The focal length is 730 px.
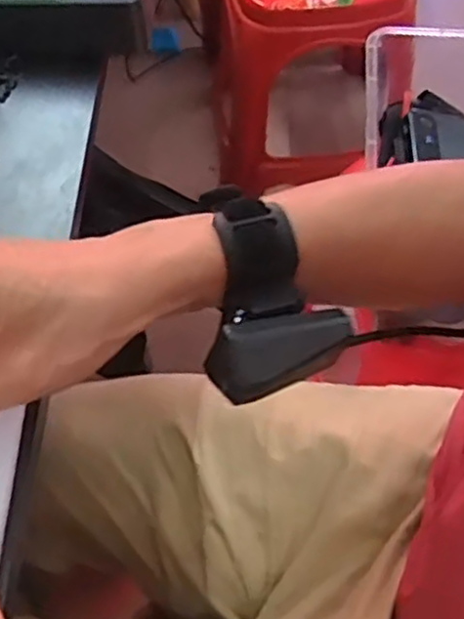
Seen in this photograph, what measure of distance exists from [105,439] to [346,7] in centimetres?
71.9

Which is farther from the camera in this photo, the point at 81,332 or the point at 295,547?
the point at 295,547

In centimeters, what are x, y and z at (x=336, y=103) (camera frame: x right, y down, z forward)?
(22.4, -44.0, 152.4)

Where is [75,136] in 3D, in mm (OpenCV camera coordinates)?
(-102, -113, 460)

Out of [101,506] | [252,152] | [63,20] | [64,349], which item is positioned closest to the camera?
[64,349]

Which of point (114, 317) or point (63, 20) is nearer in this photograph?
point (114, 317)

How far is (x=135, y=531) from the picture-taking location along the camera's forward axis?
0.574 metres

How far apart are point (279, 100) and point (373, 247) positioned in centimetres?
119.4

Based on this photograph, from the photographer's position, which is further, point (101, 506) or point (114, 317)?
point (101, 506)

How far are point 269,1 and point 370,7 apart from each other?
148 millimetres

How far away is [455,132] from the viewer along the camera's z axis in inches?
28.44

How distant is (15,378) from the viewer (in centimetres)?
30.7

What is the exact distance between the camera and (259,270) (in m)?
0.347

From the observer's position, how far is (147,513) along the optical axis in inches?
22.42

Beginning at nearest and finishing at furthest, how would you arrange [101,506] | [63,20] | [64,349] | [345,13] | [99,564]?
1. [64,349]
2. [63,20]
3. [101,506]
4. [99,564]
5. [345,13]

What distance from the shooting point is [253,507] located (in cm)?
52.3

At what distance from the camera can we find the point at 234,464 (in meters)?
0.536

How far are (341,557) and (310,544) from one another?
0.022 metres

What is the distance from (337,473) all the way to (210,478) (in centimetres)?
9.5

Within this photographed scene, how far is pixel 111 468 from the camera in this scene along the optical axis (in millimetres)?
578

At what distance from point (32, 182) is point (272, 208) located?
173mm

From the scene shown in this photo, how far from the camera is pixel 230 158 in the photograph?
124.1 centimetres

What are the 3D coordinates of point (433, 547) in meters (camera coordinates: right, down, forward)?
(0.107, 0.124, 0.419)
